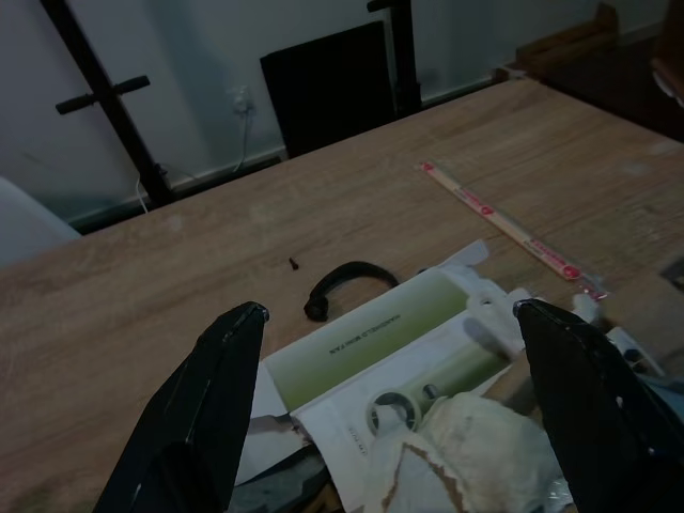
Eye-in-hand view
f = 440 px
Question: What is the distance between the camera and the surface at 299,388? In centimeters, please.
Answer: 25 cm

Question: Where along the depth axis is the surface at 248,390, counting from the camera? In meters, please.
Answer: 0.09 m

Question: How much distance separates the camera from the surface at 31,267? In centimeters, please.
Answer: 44 cm

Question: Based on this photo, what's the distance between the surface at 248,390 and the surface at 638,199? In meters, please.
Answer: 0.39 m

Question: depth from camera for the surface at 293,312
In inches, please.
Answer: 13 in

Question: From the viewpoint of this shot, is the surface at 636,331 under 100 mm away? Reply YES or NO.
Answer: NO

